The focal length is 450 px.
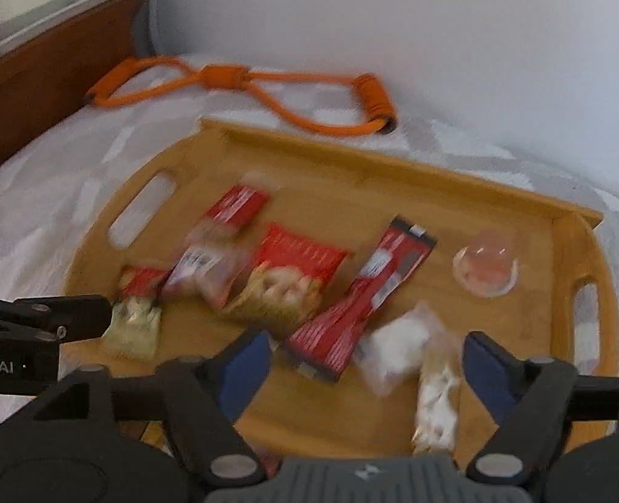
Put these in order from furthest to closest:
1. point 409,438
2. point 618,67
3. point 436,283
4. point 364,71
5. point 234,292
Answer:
point 364,71 → point 618,67 → point 436,283 → point 234,292 → point 409,438

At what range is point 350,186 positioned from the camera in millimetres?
379

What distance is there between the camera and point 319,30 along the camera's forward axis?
1.731 feet

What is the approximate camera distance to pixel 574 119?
40.5 cm

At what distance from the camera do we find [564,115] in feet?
1.347

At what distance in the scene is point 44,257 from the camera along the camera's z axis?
0.351 metres

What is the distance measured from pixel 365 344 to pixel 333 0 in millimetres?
420

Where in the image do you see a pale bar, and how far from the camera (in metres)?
(437, 402), 0.227 metres

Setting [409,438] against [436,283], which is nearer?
[409,438]

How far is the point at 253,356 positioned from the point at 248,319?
0.499ft

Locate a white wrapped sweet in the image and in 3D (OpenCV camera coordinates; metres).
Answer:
(395,346), at (0.049, 0.055, 0.258)

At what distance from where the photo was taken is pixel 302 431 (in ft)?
0.808

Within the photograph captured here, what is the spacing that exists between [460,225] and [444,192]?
0.037m

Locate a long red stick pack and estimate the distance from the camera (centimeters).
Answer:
[368, 297], 27.2 centimeters

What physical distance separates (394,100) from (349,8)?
0.127 meters

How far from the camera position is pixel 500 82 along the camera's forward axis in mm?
434

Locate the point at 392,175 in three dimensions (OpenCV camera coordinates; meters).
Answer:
(0.070, -0.065, 0.380)

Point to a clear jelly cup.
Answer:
(487, 264)

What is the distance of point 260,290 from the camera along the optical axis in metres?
0.268

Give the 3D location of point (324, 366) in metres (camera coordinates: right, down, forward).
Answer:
(0.007, 0.062, 0.243)

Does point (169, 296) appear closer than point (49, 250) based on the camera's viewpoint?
Yes
